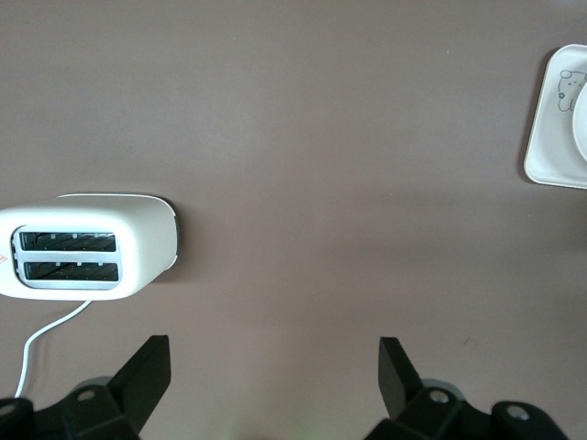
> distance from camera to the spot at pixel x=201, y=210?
24.5 in.
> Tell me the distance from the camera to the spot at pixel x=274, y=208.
24.4 in.
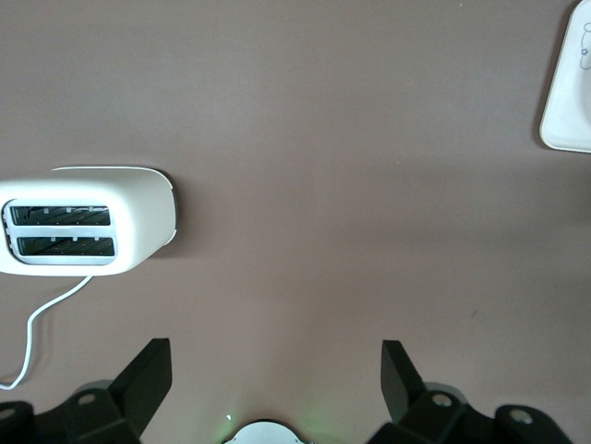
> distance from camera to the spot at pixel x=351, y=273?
25.2 in.
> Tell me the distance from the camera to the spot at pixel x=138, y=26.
21.3 in.
